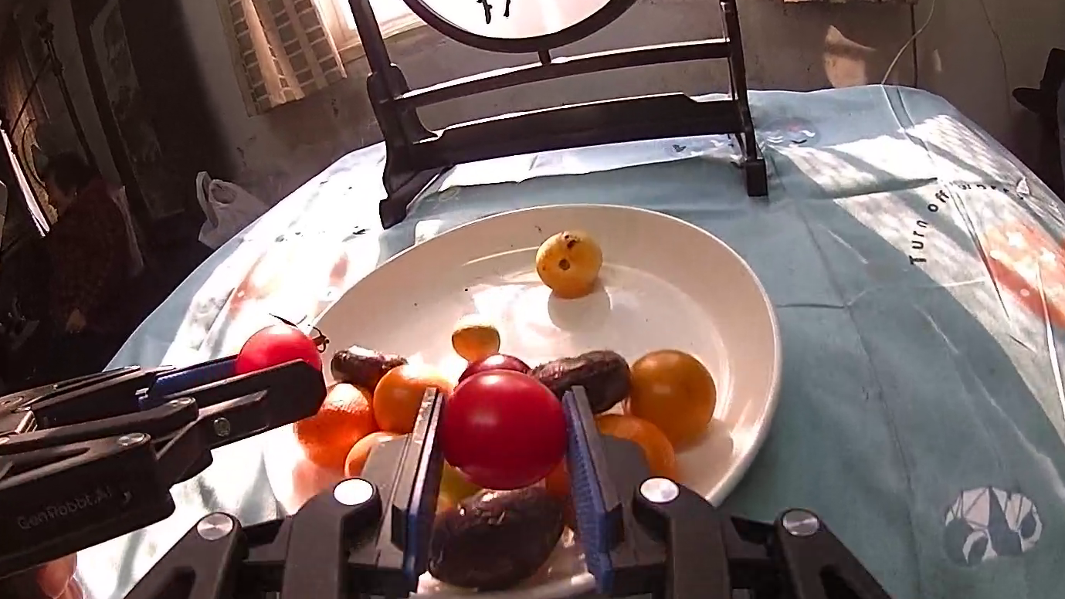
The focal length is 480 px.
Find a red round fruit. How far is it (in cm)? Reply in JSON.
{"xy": [503, 424], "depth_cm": 10.3}
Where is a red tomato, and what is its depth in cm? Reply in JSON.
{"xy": [276, 344], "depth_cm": 15.0}
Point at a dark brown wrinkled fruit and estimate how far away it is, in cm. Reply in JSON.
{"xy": [499, 536], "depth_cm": 12.6}
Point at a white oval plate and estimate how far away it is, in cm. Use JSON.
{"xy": [675, 289], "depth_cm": 25.2}
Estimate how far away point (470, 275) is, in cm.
32.3
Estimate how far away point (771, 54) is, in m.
0.807
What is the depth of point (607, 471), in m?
0.086
